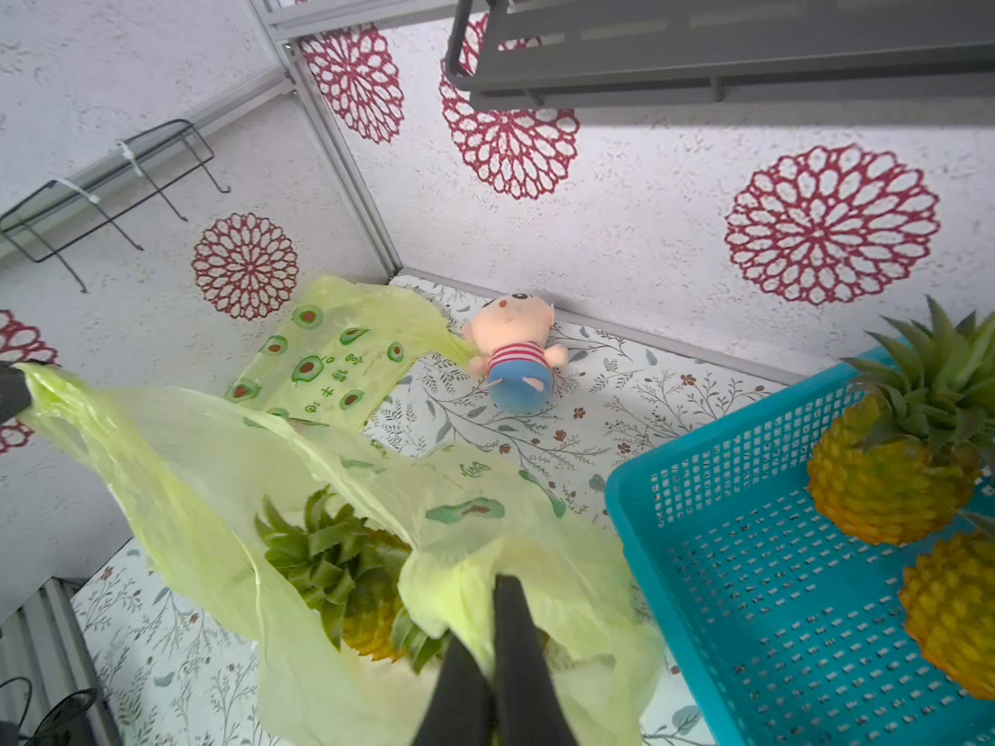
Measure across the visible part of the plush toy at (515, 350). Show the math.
Actual size ≈ 15.9 cm
Edges: (497, 297), (536, 411)
Size in the image = sqrt((536 - 497)^2 + (411 - 297)^2) = 120 px
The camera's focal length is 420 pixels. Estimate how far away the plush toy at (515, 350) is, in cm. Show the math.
Distance = focal length * actual size / size in the image = 420 * 15.9 / 120 = 55.6 cm
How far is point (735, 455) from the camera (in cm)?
40.6
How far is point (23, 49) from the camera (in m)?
0.47
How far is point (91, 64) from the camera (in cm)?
51.4
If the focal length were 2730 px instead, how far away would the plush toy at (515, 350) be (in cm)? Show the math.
Distance = focal length * actual size / size in the image = 2730 * 15.9 / 120 = 361.7 cm
